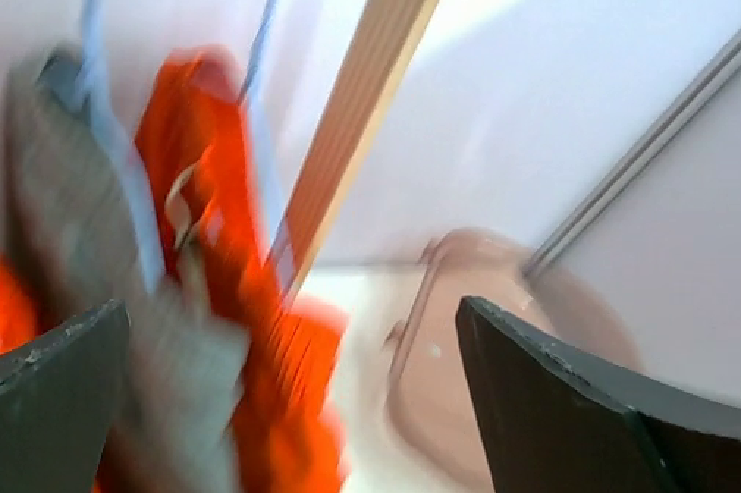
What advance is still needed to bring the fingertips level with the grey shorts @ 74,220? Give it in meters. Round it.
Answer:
About 0.14 m, forward only.
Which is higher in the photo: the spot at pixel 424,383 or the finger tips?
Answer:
In the photo, the finger tips appear higher than the spot at pixel 424,383.
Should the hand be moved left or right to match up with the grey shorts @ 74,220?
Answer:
left
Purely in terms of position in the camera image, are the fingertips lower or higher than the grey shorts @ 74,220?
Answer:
The fingertips are lower in the camera image.
